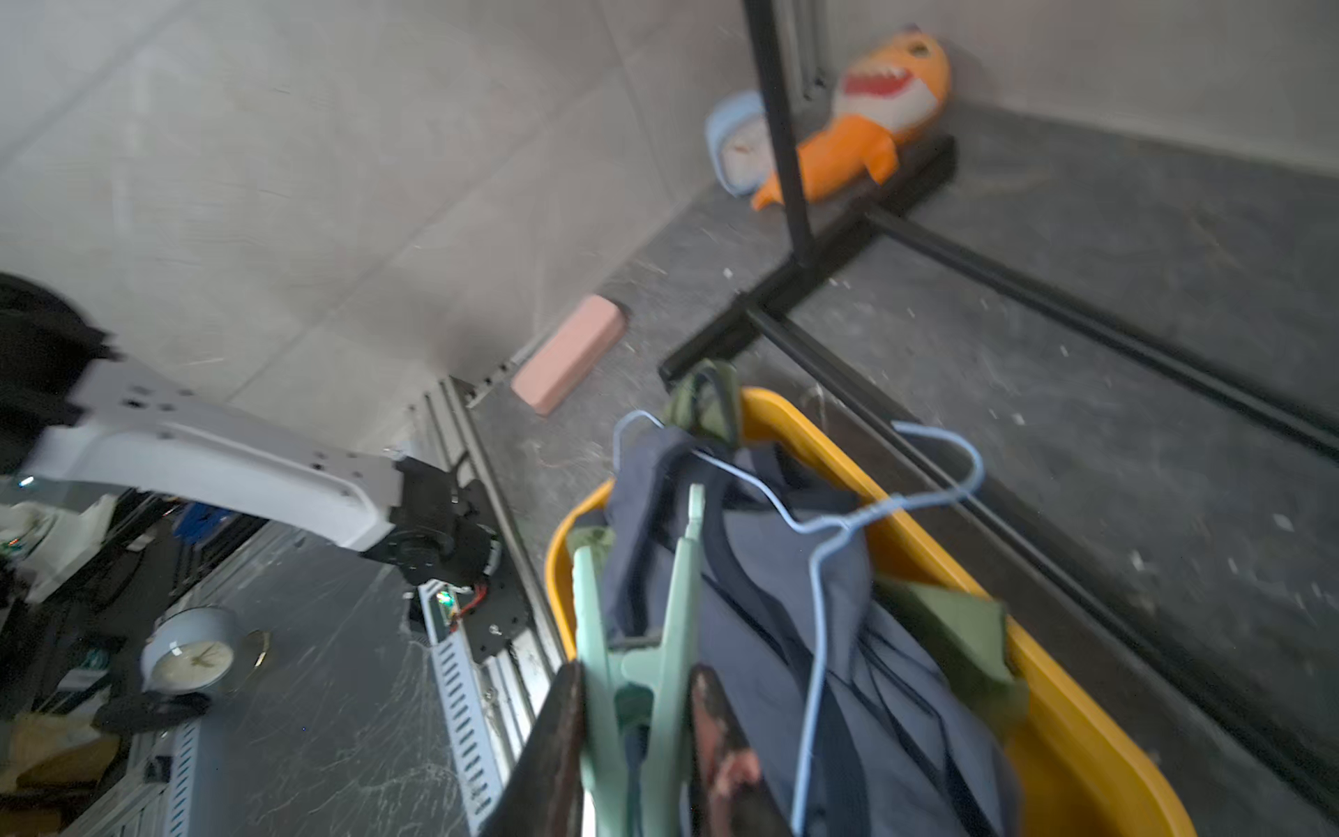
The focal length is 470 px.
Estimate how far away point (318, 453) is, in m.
0.364
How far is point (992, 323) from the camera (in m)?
0.411
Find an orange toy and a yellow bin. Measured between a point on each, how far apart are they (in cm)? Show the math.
Orange toy: pixel (895, 85), depth ~ 49.9 cm
Yellow bin: pixel (1095, 789), depth ~ 24.0 cm
Offset in the image plane ~ 51.0 cm
Depth offset = 49.9 - 24.0 = 25.9 cm
Straight-line distance = sqrt(offset in the image plane**2 + depth offset**2) = sqrt(51.0**2 + 25.9**2) = 57.2 cm
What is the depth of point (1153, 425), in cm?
32.9
